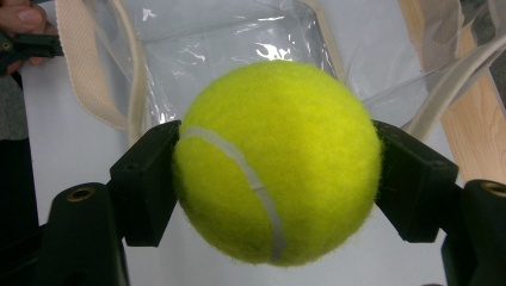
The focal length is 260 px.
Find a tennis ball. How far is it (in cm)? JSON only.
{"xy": [278, 150], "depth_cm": 6.9}
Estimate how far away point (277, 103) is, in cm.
7.4
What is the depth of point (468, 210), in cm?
6.3
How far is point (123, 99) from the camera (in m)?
0.326
